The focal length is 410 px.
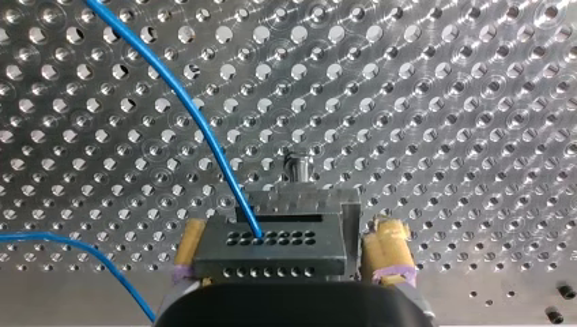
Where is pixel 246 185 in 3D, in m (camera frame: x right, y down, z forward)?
(-0.029, 0.007, 0.270)

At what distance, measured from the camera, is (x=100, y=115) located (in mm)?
244

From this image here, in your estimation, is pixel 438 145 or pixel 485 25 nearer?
pixel 485 25

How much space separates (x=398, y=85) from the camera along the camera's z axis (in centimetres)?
23.3

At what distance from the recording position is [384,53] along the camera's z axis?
0.224 metres

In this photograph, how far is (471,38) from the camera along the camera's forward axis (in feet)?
0.717

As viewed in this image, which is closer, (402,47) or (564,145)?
(402,47)

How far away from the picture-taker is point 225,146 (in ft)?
0.833

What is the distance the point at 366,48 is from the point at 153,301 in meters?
0.252

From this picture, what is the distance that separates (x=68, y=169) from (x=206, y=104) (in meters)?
0.103

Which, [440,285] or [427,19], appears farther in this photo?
[440,285]

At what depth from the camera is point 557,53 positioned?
22.2 centimetres

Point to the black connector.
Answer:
(272, 247)

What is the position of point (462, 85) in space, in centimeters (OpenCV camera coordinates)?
(9.7, -5.1, 23.2)

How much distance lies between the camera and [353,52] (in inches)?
8.78

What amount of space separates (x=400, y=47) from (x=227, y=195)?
0.463 ft

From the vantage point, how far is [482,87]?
9.17 inches

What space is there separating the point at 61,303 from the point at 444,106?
0.322 metres
